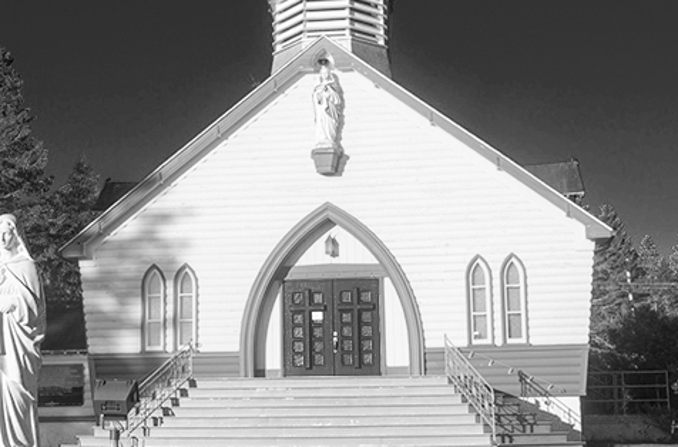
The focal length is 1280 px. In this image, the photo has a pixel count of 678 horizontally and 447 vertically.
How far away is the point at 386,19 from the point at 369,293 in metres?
9.22

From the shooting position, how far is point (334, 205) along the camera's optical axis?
101 ft

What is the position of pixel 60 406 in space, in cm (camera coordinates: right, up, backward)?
(-718, -472, -3284)

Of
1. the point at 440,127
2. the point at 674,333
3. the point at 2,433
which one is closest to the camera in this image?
the point at 2,433

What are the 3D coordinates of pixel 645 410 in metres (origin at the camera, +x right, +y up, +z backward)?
(8.90, -5.44, -38.16)

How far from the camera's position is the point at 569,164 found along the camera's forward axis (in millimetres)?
35062

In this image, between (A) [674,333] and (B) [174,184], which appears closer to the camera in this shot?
(B) [174,184]

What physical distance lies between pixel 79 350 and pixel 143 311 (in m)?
3.95

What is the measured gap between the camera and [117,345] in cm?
3083

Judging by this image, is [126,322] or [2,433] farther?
[126,322]

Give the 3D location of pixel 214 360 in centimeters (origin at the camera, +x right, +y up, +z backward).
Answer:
(-299, -329, -3074)

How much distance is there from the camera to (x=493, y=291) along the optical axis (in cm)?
3025

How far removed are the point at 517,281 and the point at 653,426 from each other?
230 inches

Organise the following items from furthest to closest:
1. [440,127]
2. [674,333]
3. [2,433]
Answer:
[674,333], [440,127], [2,433]

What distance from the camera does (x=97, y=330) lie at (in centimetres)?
3092

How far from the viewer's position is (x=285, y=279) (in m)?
31.3

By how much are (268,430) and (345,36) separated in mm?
13210

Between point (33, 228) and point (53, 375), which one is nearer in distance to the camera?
point (53, 375)

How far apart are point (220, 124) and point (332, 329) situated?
5695 mm

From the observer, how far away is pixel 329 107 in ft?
101

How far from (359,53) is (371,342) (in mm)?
8713

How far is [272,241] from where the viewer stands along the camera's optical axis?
30975 millimetres

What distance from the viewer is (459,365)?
29473 mm
